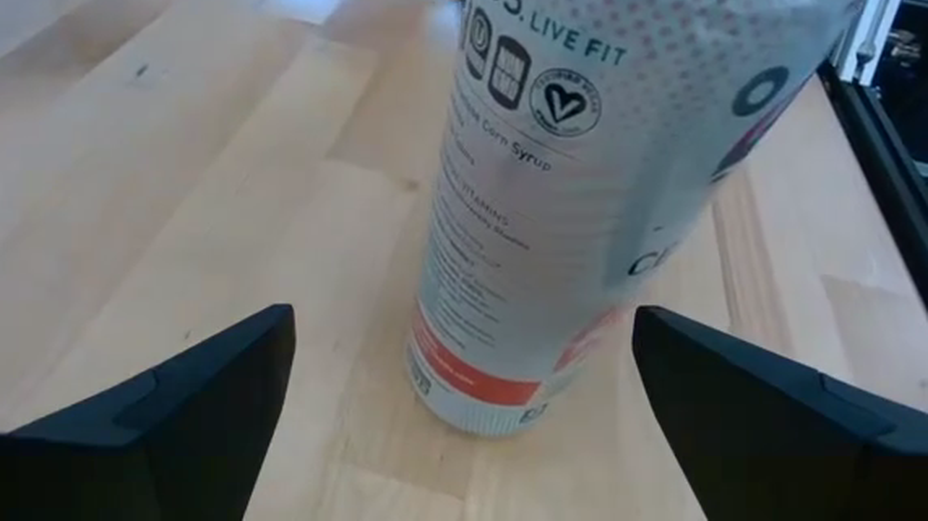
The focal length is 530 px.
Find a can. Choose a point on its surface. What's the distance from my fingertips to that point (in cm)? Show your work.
Where the fingertips would meet: pixel (462, 326), depth ≈ 11.0 cm
Can: pixel (644, 41), depth ≈ 6.7 cm
Ahead = object depth − fingertip depth = 6.7 − 11.0 = -4.3 cm
Right of the fingertips ≈ 2.0 cm
Down from the fingertips ≈ -4.4 cm
Total distance = √(ahead² + right² + down²) = √((-4.3)² + 2.0² + (-4.4)²) = 6.5 cm
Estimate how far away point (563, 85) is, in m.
0.076
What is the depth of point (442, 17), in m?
0.354
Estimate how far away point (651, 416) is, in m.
0.187
